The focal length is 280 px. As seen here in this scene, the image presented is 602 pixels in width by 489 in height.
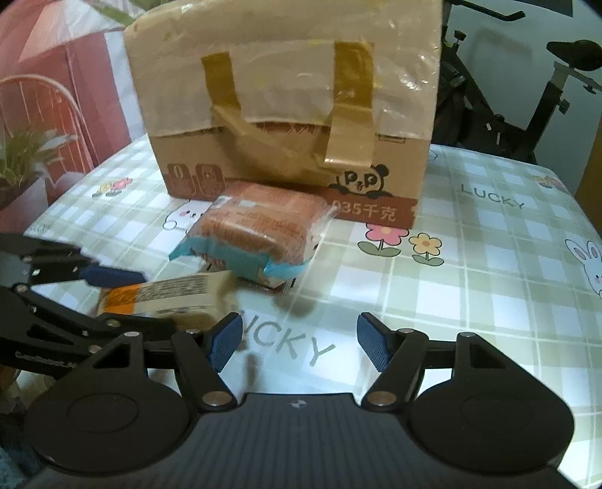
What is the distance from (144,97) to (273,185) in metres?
0.172

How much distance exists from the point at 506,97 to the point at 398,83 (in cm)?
130.2

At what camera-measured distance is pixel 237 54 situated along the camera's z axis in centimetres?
17.8

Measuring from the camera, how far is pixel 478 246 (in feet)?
0.734

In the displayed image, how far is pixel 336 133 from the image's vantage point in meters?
0.161

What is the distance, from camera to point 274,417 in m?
0.050

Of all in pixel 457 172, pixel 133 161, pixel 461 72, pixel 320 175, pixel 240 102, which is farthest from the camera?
pixel 461 72

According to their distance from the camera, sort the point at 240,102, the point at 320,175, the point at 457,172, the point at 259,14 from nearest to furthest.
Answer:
the point at 259,14 → the point at 240,102 → the point at 320,175 → the point at 457,172

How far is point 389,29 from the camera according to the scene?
136 millimetres

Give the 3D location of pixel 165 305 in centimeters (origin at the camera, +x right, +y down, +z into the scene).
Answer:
(-9.1, 3.9, 17.3)

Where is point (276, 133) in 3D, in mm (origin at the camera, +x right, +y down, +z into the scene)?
(-19, -97, 222)

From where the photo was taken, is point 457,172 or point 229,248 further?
point 457,172

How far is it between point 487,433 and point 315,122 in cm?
21.5

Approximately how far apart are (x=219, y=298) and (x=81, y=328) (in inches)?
3.64

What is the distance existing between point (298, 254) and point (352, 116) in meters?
0.104

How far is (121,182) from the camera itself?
15.43 inches

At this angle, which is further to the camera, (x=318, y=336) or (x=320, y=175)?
(x=320, y=175)

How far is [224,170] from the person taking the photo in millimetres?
269

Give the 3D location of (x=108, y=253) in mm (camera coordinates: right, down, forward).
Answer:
(-216, 6, 266)

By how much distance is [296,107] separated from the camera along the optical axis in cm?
19.8

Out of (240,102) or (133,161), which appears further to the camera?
(133,161)

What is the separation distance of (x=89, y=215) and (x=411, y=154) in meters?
0.424

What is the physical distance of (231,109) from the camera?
216 millimetres
